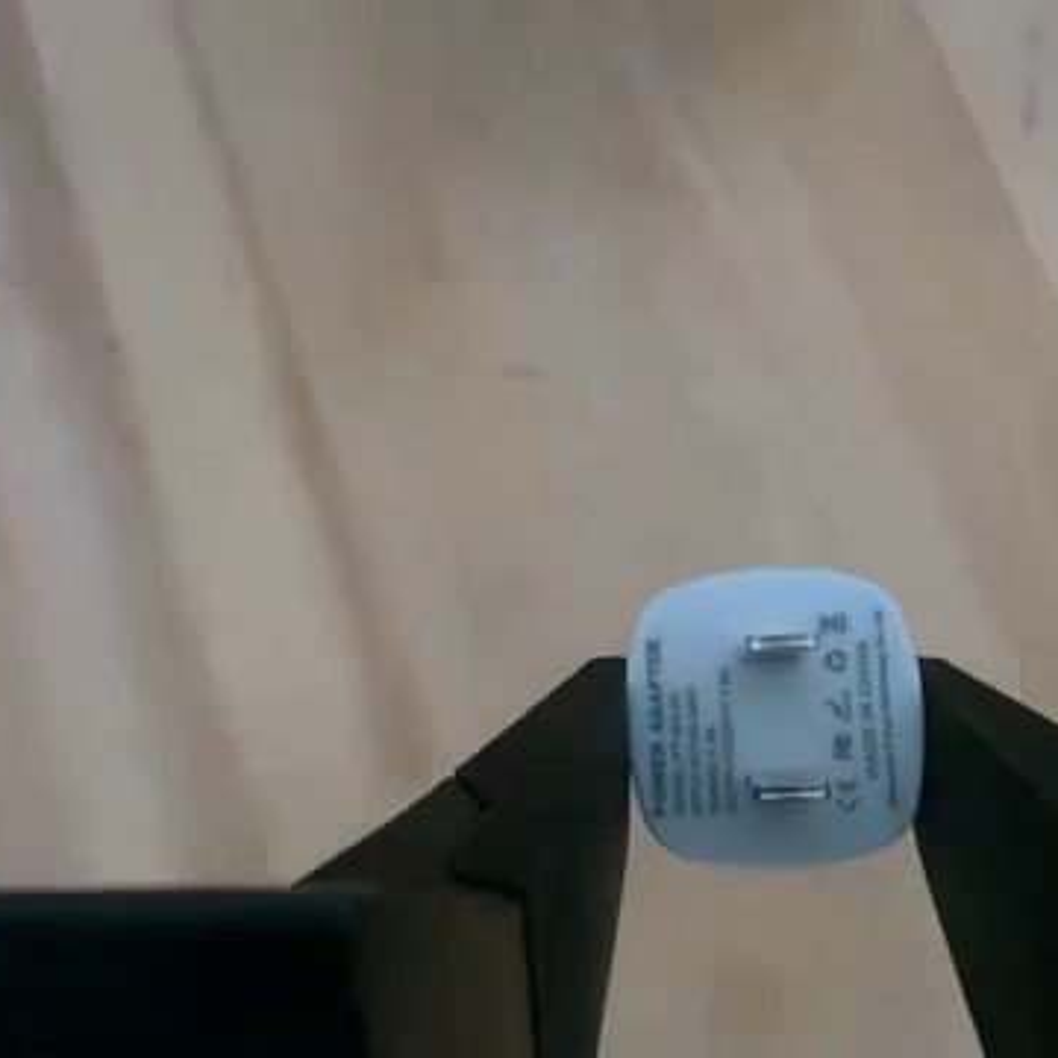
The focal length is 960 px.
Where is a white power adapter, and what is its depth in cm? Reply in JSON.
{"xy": [774, 677], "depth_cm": 9.3}
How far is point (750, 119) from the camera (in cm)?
24.4
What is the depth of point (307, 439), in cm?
24.6
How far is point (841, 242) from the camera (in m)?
0.237
